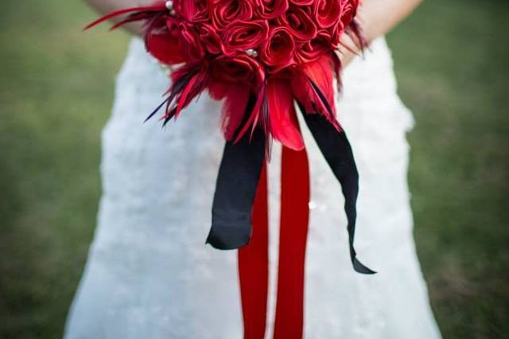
Input: Could you estimate how far the red feather near (126, 12) is from the camera?
Output: Approx. 93.6 cm
Input: If I drew a straight line from the ribbon tail near (340, 170) to the red feather near (126, 12), how long would it be?
Output: Approx. 31.7 cm
Input: would the feather plume near (282, 114) be more than 4.9 cm across
(yes/no)
Output: No
Input: How far away does the red satin rose near (237, 70) sit from the point where this was shot?
Output: Approx. 89.1 cm
